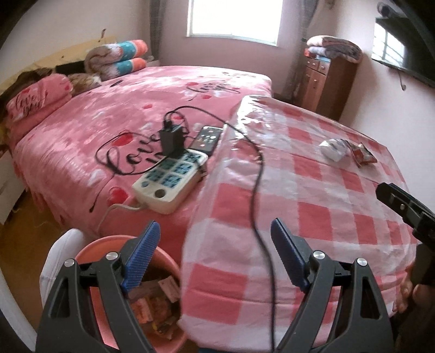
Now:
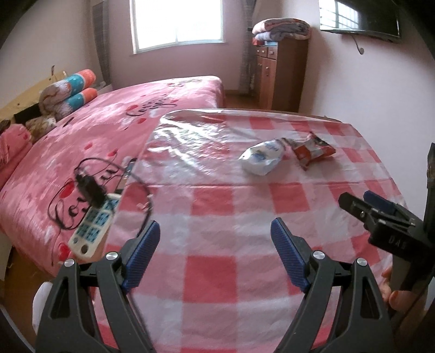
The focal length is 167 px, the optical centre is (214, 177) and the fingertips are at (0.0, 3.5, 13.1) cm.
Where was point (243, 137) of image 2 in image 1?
[316, 132]
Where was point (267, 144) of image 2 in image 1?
[337, 141]
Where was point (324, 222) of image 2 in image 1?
[372, 204]
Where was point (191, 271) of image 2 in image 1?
[302, 213]
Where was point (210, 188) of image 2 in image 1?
[304, 159]
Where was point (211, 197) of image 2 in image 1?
[306, 165]
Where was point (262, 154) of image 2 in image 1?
[334, 147]
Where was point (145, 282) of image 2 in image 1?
[267, 218]
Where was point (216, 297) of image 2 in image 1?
[321, 235]
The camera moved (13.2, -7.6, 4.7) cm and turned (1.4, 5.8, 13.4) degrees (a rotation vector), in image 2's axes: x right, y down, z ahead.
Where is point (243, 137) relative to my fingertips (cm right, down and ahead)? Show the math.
Match in image 1: (316, 132)
Lens distortion: too large to triangulate
Depth ~ 33.7 cm
Right of the camera = (x - centre x) * depth / focal length = (243 - 214) * 33.7 / 167 = 5.9 cm
Down from the camera = (y - centre y) * depth / focal length = (137 - 177) * 33.7 / 167 = -8.1 cm
Offset = (right, down, depth) - fingertips = (5.9, -8.1, 33.7) - (0.0, 3.5, 13.1) = (5.9, -11.6, 20.6) cm
Between the fingers? no
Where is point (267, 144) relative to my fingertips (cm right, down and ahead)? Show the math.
Match in image 1: (337, 141)
Lens distortion: too large to triangulate
Depth ~ 28.1 cm
Right of the camera ~ 9.3 cm
Down from the camera ~ -5.8 cm
Offset = (right, down, depth) - fingertips = (9.3, -5.8, 28.1) - (0.0, 3.5, 13.1) = (9.3, -9.3, 15.0) cm
Between the fingers? no
